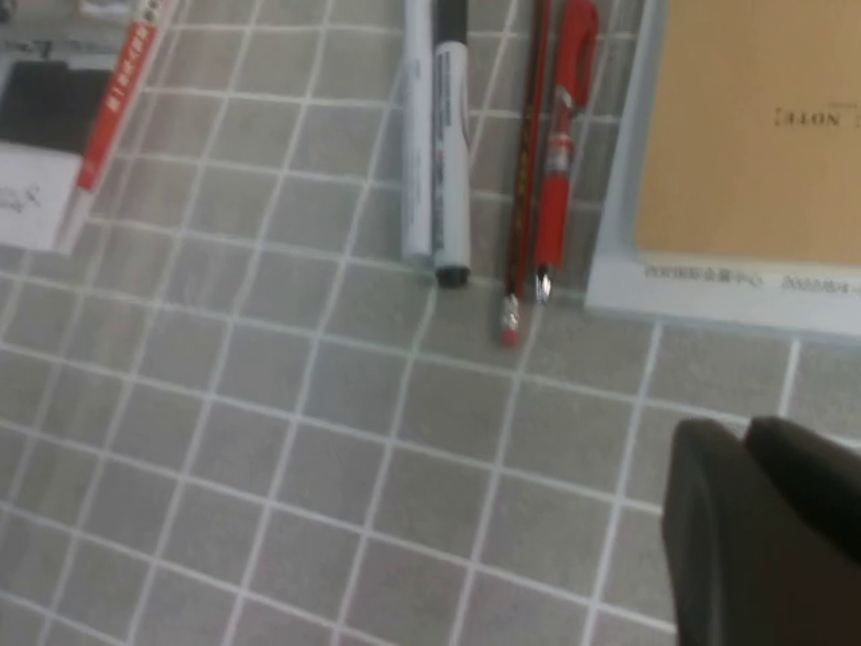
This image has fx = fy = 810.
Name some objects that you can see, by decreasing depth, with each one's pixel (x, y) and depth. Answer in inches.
white booklet: [70, 81], 17.6 in
white marker: [417, 143], 14.4 in
red pen: [579, 32], 14.0 in
white marker: [452, 225], 13.7 in
red pencil: [515, 271], 13.4 in
brown notebook: [754, 151], 11.6 in
white booklet: [801, 299], 11.4 in

